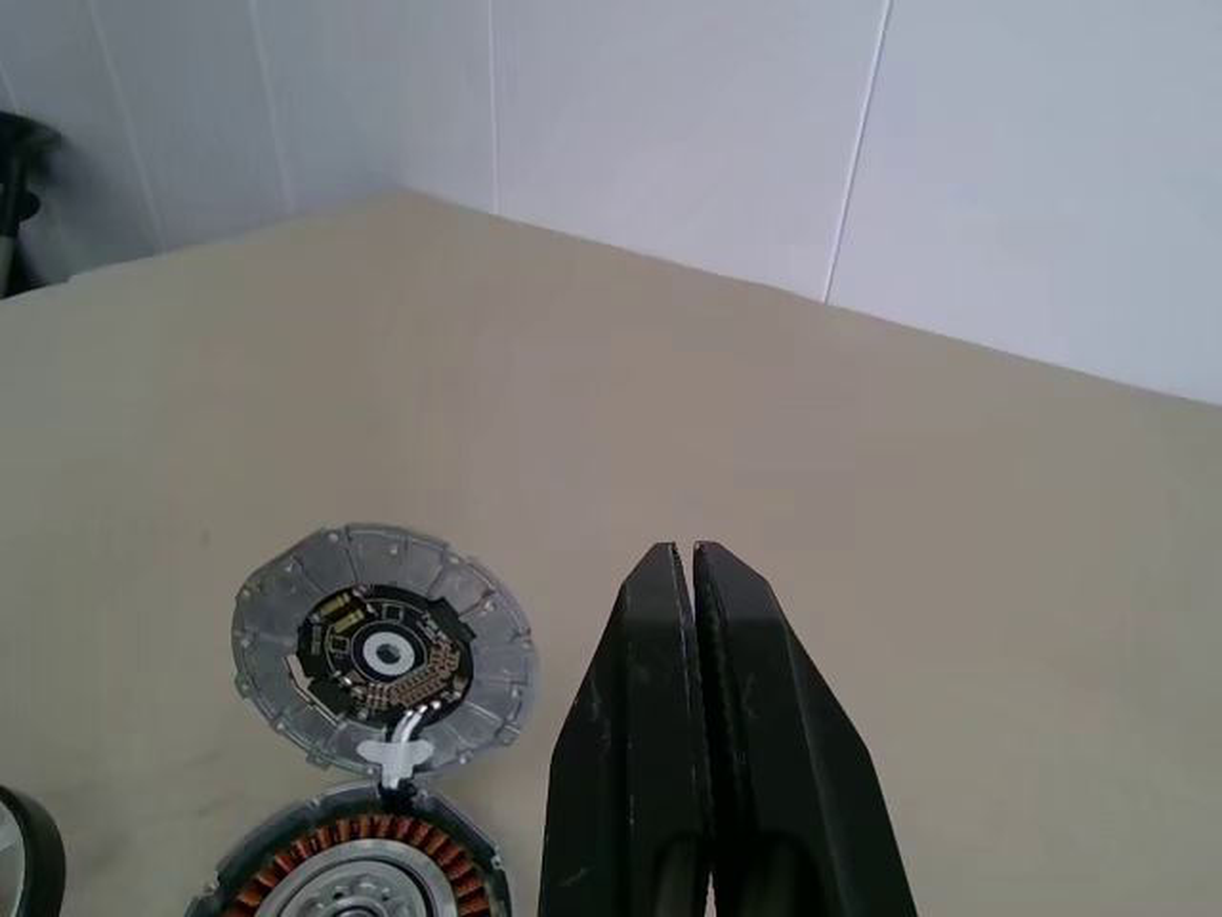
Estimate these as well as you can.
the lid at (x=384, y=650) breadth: 89 mm
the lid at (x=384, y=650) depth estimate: 225 mm
